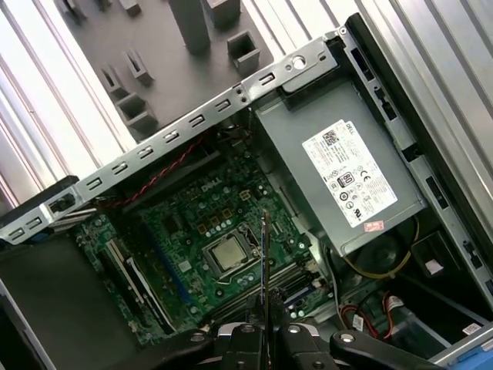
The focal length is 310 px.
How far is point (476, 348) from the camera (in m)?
0.236
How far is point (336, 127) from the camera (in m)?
0.237
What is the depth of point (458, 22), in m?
0.393
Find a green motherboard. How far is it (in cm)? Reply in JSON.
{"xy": [175, 258], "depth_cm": 38.0}
